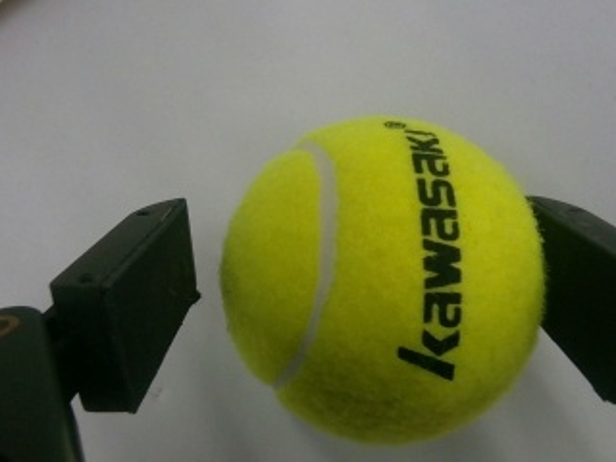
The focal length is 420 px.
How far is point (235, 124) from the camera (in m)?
0.138
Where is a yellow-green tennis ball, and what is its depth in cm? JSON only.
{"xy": [384, 268], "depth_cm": 6.8}
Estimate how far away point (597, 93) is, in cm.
13.2
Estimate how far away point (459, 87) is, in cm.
13.5
